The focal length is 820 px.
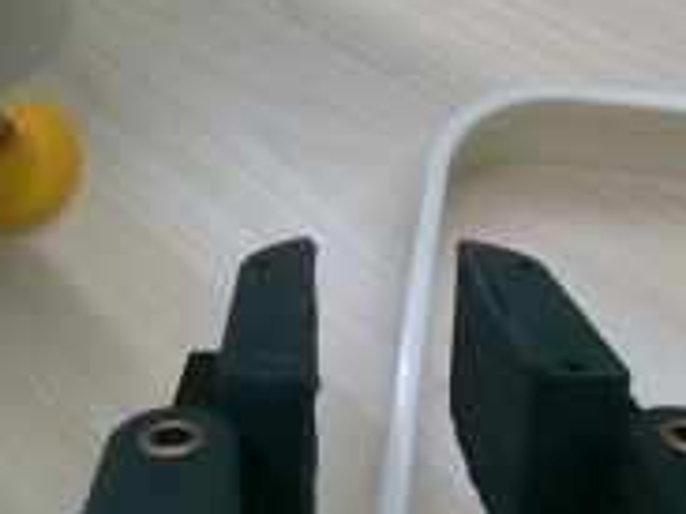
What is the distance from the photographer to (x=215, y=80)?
0.287 m

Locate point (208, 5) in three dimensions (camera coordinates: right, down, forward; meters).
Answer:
(-0.052, -0.097, 0.312)

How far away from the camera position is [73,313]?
0.230 m

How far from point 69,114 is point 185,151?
1.81 inches

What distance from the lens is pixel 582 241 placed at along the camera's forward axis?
9.74 inches

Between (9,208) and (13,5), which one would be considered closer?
(13,5)

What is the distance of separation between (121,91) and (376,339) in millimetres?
131

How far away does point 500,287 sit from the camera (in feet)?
0.310

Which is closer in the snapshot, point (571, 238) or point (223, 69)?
point (571, 238)

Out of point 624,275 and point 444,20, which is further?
point 444,20

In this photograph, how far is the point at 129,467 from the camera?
0.222 ft

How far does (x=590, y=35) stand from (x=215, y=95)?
140 mm

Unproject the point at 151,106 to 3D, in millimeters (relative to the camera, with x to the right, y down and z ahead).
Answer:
(-66, -52, 279)

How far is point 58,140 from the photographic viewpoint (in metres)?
0.250

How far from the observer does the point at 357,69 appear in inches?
11.46

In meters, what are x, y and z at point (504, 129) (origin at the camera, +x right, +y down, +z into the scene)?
(0.048, -0.038, 0.246)

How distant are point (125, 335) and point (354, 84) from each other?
0.121 meters

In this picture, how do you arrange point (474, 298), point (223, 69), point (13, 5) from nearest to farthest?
point (474, 298)
point (13, 5)
point (223, 69)

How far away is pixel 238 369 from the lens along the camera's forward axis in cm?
7.7

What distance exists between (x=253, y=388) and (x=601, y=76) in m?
0.248

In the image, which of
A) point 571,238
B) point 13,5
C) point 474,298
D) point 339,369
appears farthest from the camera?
point 571,238

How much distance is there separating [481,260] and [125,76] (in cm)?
21.6

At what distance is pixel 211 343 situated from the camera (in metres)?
0.224
